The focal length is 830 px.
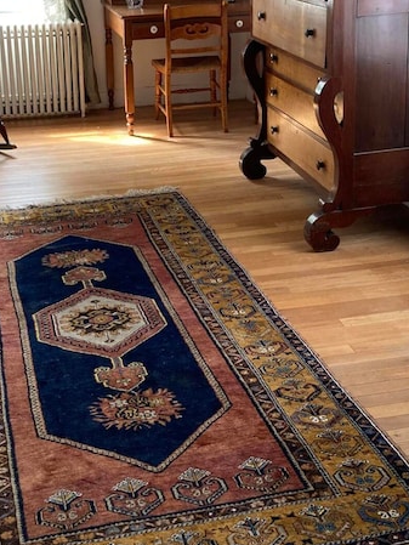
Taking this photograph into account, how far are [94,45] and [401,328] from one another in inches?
148

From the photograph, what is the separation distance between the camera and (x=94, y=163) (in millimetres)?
4837

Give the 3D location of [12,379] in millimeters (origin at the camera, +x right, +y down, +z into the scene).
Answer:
(-622, 344, 2729)

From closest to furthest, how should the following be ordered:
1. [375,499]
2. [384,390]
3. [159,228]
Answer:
[375,499] → [384,390] → [159,228]

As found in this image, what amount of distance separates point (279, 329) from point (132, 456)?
866mm

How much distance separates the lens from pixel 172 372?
2.77 metres

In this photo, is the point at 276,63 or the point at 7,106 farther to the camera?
the point at 7,106

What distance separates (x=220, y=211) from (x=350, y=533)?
223 centimetres

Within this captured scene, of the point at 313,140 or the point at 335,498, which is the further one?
the point at 313,140

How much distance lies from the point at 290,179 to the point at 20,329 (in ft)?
6.79

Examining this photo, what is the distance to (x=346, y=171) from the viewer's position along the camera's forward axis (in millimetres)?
3553

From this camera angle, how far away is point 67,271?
348 centimetres

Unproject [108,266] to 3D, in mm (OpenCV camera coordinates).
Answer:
(-405, -27, 3521)

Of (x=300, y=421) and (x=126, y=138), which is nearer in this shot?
(x=300, y=421)

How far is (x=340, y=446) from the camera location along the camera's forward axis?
241cm

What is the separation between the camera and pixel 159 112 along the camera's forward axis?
19.1 ft

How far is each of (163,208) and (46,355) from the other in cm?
144

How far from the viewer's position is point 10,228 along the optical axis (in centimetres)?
390

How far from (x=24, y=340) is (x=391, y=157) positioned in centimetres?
174

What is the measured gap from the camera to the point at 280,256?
3623 mm

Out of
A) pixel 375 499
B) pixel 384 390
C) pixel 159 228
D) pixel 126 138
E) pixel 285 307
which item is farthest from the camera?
pixel 126 138

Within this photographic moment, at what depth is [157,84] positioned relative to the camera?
5684mm

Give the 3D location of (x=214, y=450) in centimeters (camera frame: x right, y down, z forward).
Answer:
(3, 49, 238)
